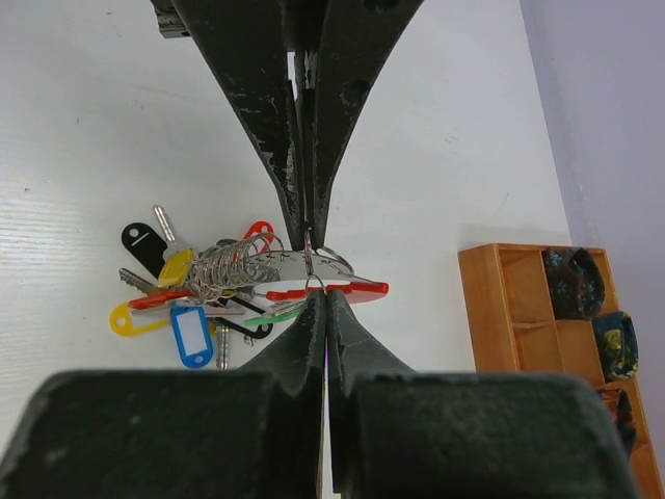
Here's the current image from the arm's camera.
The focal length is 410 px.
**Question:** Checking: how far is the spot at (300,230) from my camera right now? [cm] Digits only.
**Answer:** 15.6

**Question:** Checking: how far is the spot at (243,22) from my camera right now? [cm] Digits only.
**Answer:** 8.0

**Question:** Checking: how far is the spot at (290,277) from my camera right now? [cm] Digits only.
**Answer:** 17.1

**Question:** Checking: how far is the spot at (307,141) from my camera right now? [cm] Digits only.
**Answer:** 12.7

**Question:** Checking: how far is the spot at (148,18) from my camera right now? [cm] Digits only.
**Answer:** 31.2

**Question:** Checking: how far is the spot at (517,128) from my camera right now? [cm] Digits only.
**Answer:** 59.2

